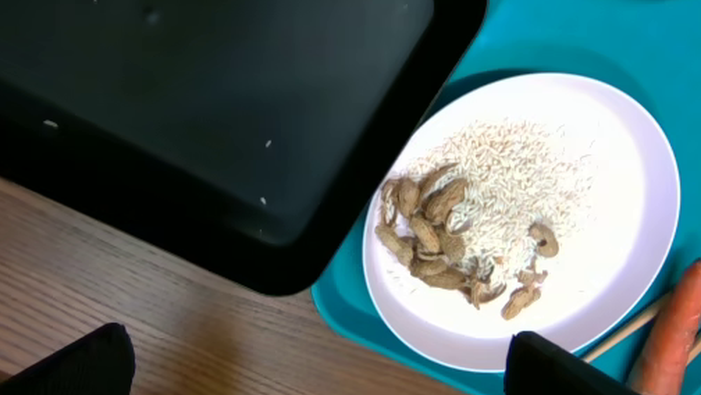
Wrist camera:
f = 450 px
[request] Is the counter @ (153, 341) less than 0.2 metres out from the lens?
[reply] No.
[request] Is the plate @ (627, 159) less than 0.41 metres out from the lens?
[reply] Yes.
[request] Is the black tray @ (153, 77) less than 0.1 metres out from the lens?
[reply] No.
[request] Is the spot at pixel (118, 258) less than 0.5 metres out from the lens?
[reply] Yes.
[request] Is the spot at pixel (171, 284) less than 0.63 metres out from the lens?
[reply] Yes.
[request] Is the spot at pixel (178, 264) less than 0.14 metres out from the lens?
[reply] No.
